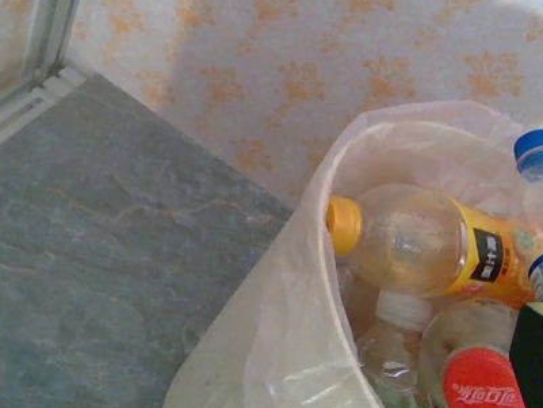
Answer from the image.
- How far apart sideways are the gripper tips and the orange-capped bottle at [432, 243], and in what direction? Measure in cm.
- That's 10.1 centimetres right.
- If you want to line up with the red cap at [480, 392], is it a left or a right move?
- right
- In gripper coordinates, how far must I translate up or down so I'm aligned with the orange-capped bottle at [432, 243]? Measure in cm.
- Move the gripper 11.0 centimetres down.
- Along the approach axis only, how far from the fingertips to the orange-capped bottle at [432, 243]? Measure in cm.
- About 17.1 centimetres along the axis.
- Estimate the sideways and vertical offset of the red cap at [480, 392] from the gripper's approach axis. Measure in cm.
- The gripper should go 8.8 centimetres right and 10.3 centimetres down.
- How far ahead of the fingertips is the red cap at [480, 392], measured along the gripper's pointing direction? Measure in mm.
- Still 70 millimetres.
